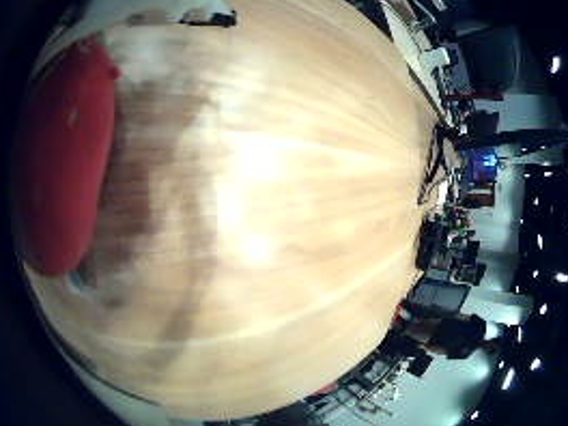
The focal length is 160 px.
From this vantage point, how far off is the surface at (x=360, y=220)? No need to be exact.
approximately 7 inches

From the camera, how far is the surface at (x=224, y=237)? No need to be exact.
approximately 4 inches

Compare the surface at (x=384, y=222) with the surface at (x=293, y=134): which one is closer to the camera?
the surface at (x=293, y=134)

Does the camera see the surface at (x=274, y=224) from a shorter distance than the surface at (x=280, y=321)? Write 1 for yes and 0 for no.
1

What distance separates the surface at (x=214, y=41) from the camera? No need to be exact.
approximately 3 inches

